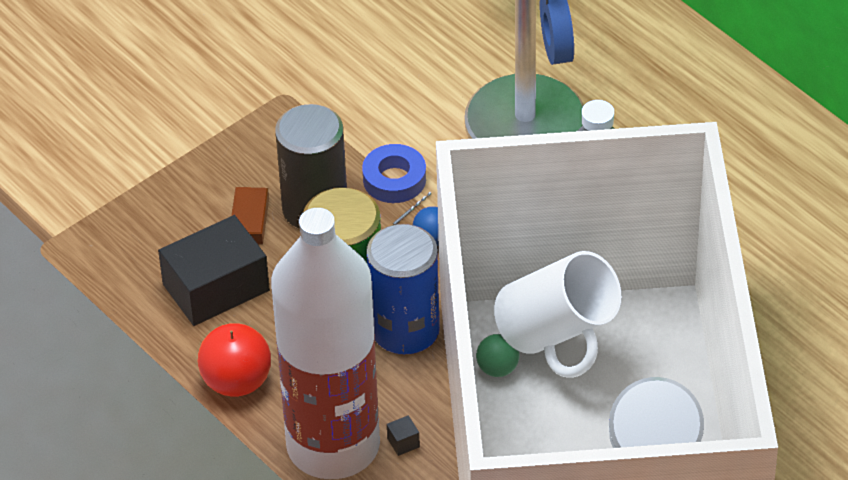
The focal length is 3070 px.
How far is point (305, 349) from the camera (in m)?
2.715
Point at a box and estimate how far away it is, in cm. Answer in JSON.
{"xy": [214, 270], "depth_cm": 295.6}
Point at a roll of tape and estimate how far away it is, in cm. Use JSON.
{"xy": [557, 31], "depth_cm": 286.7}
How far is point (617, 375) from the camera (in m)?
2.923
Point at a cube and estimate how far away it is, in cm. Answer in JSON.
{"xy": [403, 435], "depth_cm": 285.6}
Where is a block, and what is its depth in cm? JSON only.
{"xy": [252, 210], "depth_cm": 305.4}
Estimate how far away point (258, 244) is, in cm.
304.8
